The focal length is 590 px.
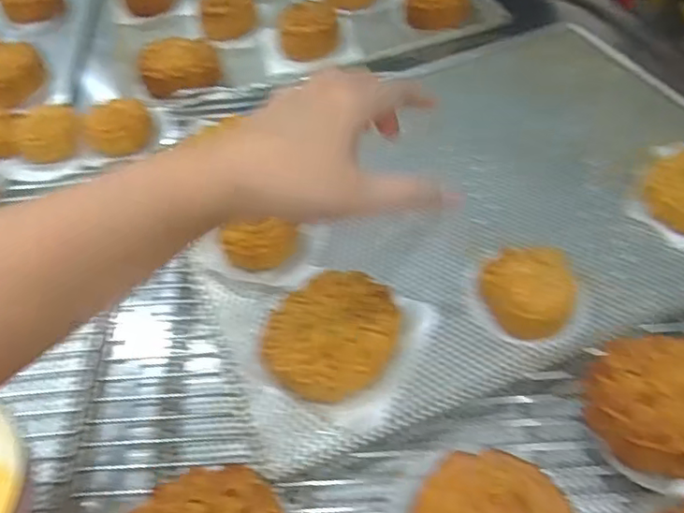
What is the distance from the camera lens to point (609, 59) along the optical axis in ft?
1.891

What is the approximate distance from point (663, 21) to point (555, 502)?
196.3 centimetres

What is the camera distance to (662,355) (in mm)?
336

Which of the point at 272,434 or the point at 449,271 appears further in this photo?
the point at 449,271

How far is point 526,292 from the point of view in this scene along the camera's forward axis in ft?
1.258

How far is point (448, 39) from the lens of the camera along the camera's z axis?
25.75 inches

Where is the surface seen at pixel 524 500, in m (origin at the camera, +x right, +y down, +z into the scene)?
(0.086, 0.115, 0.287)

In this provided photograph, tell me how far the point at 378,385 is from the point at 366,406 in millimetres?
16

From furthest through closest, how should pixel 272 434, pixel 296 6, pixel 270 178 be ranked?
pixel 296 6 → pixel 272 434 → pixel 270 178

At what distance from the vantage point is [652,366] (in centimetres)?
33.3

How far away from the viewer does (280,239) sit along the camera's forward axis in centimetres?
42.0

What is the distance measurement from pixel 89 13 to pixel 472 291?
62.4 centimetres

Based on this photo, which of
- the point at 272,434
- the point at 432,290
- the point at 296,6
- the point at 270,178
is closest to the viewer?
the point at 270,178

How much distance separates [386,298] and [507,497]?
5.44 inches

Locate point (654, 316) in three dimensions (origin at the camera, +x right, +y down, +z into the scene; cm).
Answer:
(20.0, 3.9, 39.3)

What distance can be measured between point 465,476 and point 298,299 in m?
0.146

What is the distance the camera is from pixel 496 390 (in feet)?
1.180

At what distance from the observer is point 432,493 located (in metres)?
0.291

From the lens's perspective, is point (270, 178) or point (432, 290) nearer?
point (270, 178)

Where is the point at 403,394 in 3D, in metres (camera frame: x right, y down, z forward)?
(0.037, 0.083, 0.360)

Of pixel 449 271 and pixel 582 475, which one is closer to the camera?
pixel 582 475

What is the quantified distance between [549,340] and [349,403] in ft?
0.434

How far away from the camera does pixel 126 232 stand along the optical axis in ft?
0.770
